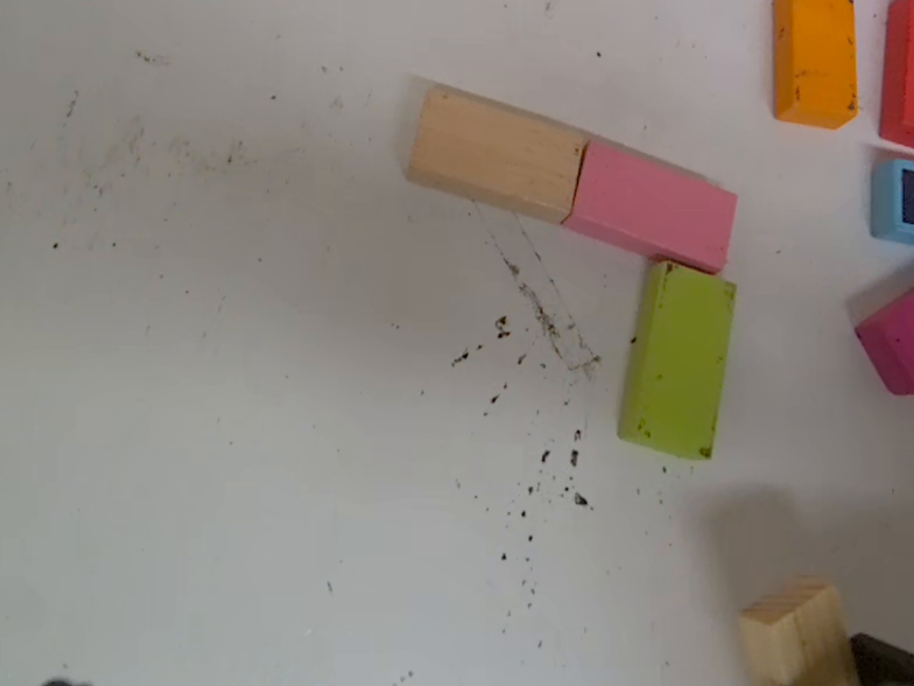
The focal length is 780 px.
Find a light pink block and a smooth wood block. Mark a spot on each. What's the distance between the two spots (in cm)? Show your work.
Light pink block: at (645, 205), depth ≈ 27.9 cm
Smooth wood block: at (490, 152), depth ≈ 27.3 cm
Gap across the image ≈ 5.8 cm
Depth gap = 27.9 - 27.3 = 0.6 cm
Total distance = sqrt(gap across the image^2 + depth gap^2) = sqrt(5.8^2 + 0.6^2) = 5.8 cm
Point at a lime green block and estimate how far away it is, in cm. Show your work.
Location: (676, 370)
Opposite edges: (664, 452), (693, 270)
Apparent span = sqrt((693 - 664)^2 + (452 - 270)^2) = 184 px
Actual span ≈ 6.0 cm
Distance = focal length * actual span / apparent span = 780 * 6.0 / 184 = 25.4 cm
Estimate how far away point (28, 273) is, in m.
0.249
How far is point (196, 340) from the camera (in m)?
0.254
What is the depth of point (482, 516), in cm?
26.0
